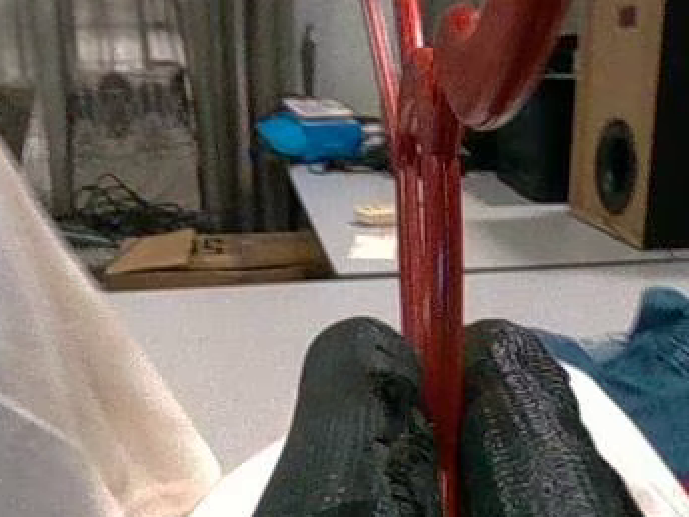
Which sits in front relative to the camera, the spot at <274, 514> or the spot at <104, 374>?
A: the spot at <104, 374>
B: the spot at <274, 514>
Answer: B: the spot at <274, 514>
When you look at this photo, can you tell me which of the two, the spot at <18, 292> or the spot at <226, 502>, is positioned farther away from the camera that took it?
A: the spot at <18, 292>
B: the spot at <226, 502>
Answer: B: the spot at <226, 502>
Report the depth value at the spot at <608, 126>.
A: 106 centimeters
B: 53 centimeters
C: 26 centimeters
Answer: A: 106 centimeters
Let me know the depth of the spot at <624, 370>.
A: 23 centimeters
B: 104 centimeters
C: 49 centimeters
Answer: C: 49 centimeters
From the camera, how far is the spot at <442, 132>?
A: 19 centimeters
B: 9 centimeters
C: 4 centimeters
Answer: B: 9 centimeters
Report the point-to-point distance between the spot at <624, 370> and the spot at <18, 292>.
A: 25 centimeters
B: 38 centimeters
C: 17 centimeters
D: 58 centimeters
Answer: B: 38 centimeters
